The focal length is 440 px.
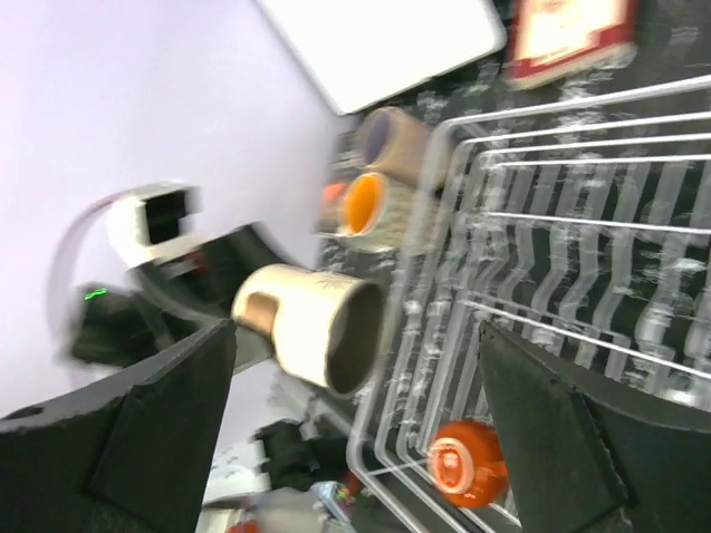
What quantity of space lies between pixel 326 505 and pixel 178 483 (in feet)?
2.248

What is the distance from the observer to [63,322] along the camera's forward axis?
2.359 feet

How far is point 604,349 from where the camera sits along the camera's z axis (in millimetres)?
402

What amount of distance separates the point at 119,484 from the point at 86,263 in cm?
76.8

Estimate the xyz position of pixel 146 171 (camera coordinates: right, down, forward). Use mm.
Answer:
(-358, -164, 752)

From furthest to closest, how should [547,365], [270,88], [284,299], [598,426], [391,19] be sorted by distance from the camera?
1. [270,88]
2. [391,19]
3. [284,299]
4. [547,365]
5. [598,426]

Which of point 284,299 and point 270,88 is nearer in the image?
point 284,299

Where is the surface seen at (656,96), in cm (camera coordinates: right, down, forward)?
(28.9, -16.3, 41.3)

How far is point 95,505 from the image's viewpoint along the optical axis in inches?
2.76

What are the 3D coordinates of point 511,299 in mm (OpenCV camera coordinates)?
(180, 38, 499)

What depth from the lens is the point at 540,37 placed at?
521mm

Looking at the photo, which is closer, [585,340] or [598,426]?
[598,426]

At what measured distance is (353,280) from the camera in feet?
0.890

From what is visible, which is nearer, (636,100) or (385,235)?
(636,100)

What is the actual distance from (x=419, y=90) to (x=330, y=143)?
0.240 metres

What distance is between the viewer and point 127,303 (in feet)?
1.215

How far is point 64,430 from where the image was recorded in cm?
6.2

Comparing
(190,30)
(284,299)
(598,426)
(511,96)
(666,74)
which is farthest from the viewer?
(190,30)

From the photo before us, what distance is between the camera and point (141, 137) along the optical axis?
740 mm

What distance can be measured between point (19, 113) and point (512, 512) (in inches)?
33.39

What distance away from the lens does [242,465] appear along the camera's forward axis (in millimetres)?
673

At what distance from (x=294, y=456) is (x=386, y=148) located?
1.411 feet

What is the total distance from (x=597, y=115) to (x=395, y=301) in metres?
0.358
